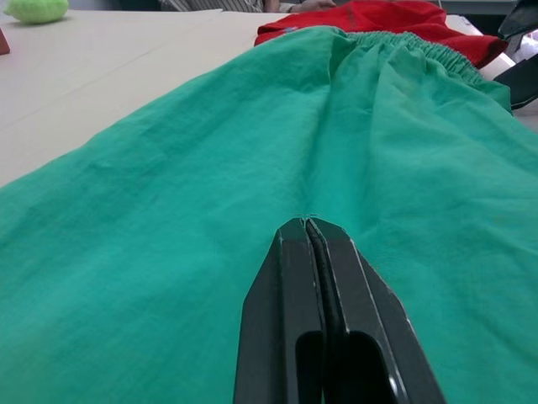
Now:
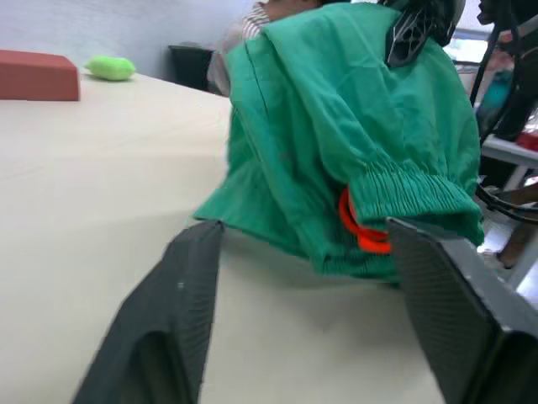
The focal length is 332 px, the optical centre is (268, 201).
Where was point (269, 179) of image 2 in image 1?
moved
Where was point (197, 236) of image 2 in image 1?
on the gripper
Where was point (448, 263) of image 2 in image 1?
on the gripper
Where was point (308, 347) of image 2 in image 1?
hidden
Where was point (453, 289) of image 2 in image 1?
on the gripper
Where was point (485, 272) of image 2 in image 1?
on the gripper
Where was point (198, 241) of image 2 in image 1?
on the gripper
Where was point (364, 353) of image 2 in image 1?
out of view
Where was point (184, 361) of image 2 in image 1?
on the gripper
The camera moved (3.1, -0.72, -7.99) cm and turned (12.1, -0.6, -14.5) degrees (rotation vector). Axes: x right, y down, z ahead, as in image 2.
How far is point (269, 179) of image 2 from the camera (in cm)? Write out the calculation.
In image 1: it moved, so can't triangulate
Estimated depth: about 19.6 cm
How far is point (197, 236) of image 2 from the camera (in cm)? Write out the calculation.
In image 1: it moves with the camera, so can't triangulate
Estimated depth: about 7.9 cm
